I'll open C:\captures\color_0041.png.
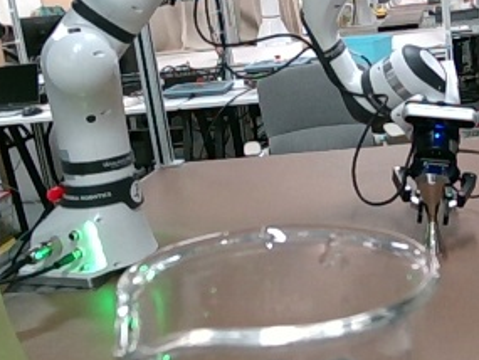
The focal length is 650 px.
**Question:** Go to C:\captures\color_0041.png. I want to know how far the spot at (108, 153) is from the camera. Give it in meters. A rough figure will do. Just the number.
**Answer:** 1.07

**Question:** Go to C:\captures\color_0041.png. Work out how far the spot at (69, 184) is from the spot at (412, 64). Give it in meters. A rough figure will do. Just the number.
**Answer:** 0.57

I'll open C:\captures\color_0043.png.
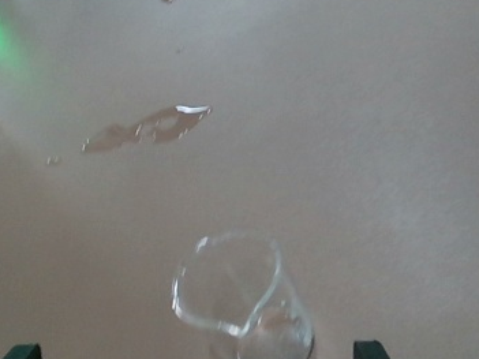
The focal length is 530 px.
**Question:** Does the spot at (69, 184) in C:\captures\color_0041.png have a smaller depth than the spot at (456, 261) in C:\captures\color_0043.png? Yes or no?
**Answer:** no

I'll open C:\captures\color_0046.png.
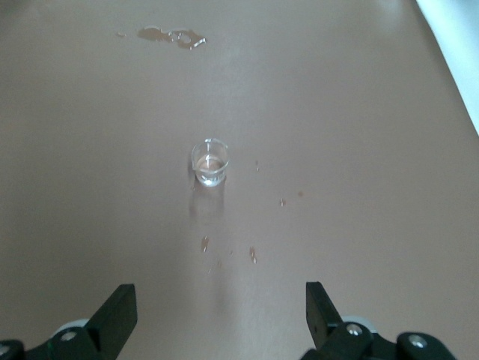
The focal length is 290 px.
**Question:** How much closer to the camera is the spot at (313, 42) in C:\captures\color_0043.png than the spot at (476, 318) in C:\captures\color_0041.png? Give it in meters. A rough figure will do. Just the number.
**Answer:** 0.32

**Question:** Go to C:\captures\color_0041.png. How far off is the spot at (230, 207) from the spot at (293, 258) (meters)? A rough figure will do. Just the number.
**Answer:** 1.21

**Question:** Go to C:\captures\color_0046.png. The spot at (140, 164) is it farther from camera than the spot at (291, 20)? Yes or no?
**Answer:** no

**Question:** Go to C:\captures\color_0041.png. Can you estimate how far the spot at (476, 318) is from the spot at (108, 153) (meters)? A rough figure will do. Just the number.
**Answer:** 0.61

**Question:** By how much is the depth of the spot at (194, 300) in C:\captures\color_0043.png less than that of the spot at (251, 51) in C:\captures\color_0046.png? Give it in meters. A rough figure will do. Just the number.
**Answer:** 0.23

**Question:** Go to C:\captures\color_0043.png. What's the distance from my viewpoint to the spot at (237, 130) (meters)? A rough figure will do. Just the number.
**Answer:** 0.41

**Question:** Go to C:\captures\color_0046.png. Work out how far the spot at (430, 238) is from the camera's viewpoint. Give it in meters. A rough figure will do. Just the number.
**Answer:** 0.43

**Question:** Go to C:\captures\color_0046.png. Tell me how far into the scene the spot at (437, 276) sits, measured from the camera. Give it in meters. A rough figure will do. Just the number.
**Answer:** 0.40

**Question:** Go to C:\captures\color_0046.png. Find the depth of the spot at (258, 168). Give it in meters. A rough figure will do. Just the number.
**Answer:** 0.44

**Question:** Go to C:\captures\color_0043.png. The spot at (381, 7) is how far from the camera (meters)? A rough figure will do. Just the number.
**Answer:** 0.45

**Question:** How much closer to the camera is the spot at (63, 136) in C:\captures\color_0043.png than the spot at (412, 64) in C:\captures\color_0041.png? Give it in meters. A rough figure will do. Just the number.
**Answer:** 0.46

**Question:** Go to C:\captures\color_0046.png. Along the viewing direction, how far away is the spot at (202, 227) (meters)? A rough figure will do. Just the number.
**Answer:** 0.40

